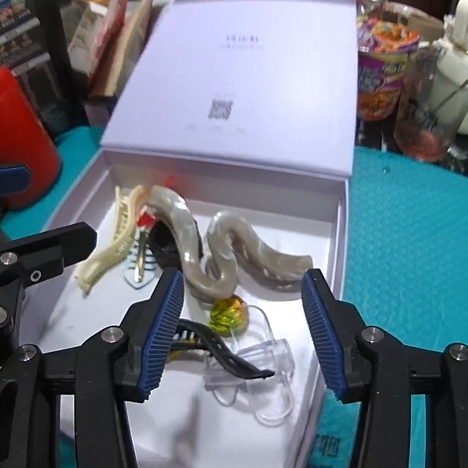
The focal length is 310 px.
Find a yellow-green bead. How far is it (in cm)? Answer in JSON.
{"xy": [229, 313], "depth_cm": 19.0}
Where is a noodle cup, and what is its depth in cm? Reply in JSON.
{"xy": [383, 75], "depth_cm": 30.4}
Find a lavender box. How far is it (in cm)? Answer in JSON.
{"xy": [200, 441], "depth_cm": 15.1}
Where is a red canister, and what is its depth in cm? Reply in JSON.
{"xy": [1, 134], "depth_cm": 24.1}
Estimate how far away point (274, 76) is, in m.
0.252
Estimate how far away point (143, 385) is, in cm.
6.3
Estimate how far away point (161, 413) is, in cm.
16.5
